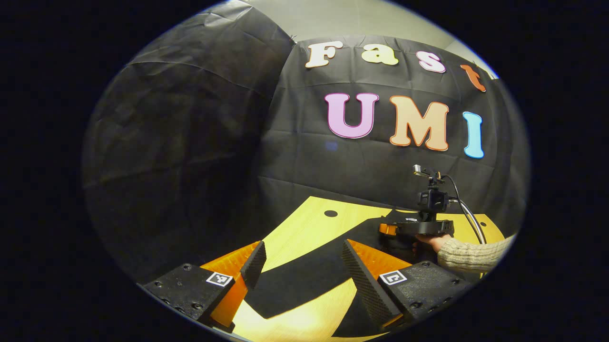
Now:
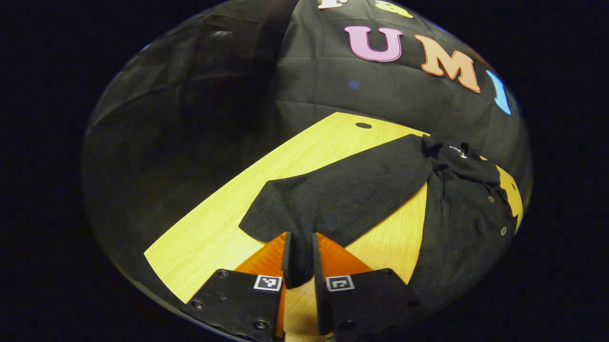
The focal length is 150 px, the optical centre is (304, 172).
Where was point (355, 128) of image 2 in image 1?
[324, 216]
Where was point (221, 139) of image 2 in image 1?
[211, 215]
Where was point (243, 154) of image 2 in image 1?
[229, 225]
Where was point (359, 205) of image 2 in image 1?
[314, 286]
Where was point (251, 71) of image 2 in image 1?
[239, 150]
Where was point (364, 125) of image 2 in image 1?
[331, 213]
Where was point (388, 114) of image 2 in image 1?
[357, 190]
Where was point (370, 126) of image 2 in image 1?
[336, 214]
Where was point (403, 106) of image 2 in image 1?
[371, 182]
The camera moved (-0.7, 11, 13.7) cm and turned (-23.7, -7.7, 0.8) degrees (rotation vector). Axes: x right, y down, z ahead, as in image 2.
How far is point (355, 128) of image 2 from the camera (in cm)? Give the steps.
In image 1: (324, 216)
Lens distortion: too large to triangulate
Depth ≈ 41.3 cm
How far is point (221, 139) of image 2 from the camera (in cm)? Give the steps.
In image 1: (211, 215)
Lens distortion: too large to triangulate
Depth ≈ 49.3 cm
